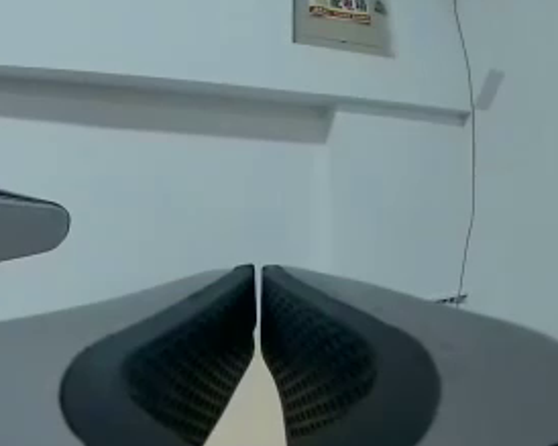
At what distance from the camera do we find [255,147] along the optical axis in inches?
46.98

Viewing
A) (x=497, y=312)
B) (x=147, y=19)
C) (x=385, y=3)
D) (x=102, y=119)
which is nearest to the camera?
(x=147, y=19)

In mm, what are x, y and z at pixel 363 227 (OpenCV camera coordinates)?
(330, 24, 1233)

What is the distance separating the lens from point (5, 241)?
0.125 meters

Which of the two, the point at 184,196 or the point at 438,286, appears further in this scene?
the point at 438,286

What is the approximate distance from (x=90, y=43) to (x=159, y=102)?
0.351 meters

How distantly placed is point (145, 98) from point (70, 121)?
31.9cm

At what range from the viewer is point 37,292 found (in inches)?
41.01

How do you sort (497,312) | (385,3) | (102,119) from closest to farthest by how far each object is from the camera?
(102,119)
(385,3)
(497,312)

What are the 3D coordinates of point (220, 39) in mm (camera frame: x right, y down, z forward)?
(-215, -657, 968)

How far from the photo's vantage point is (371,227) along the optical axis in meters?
1.239

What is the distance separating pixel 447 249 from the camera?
1326 millimetres

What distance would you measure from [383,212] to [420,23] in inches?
35.84

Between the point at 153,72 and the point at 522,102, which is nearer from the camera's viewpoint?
the point at 153,72

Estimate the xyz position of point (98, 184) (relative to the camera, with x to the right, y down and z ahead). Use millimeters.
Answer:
(-676, -109, 1061)

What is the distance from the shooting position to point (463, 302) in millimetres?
1414

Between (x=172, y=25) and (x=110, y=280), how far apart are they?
3.232ft

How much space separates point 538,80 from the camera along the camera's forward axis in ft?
3.272

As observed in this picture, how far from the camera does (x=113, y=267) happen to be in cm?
110.4

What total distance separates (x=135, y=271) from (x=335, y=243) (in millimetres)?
766

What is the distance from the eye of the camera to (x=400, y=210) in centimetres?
126.1

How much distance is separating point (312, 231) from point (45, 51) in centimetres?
124.8
